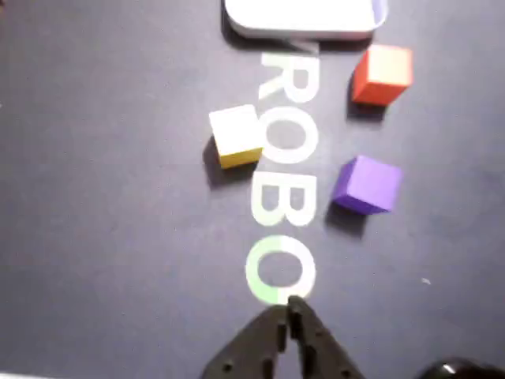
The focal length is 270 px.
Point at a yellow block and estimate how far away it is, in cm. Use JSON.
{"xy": [234, 136], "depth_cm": 15.2}
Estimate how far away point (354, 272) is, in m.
0.17
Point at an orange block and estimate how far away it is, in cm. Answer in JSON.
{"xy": [382, 73], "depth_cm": 17.1}
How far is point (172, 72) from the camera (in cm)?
17.7
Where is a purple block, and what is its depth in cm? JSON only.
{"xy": [368, 184], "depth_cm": 15.8}
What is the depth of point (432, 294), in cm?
18.0
